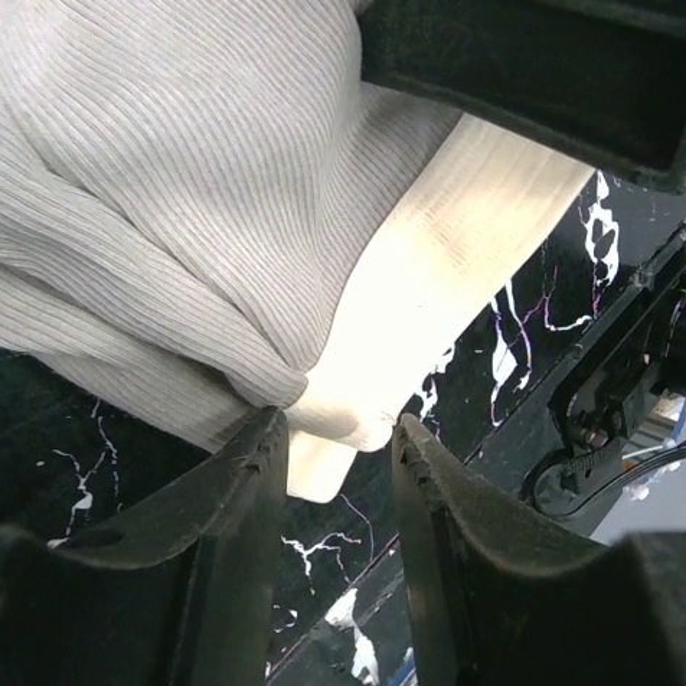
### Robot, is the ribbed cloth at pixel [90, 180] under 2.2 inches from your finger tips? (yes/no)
no

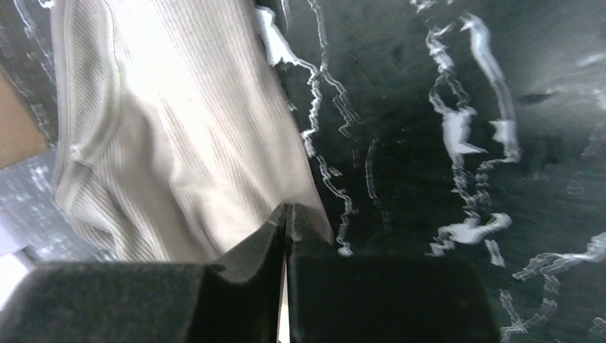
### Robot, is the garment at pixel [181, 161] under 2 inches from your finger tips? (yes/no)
no

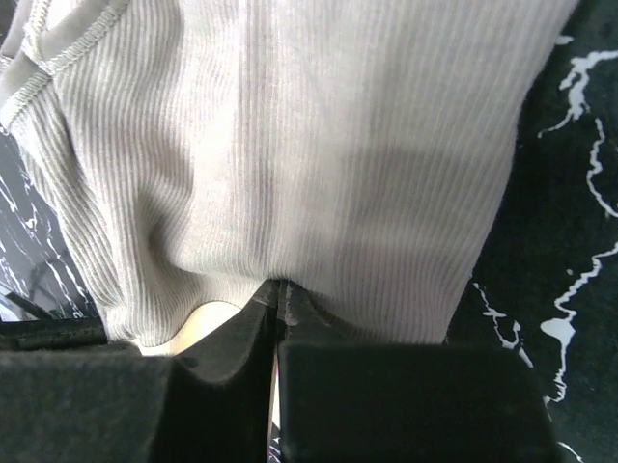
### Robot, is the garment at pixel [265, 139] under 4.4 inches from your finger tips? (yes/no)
yes

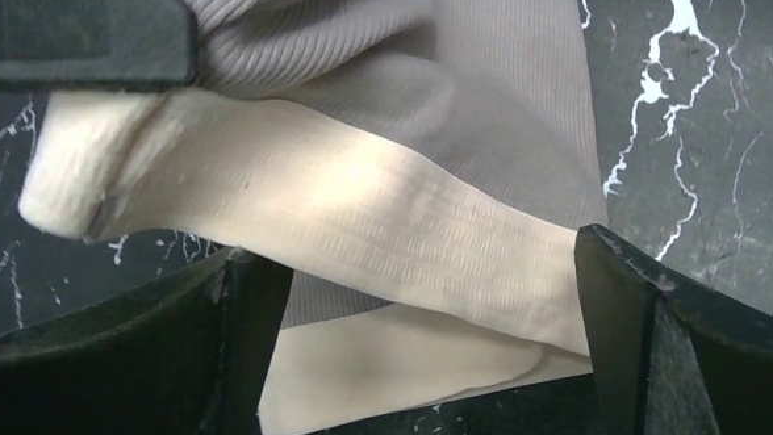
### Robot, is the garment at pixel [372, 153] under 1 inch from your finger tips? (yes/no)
no

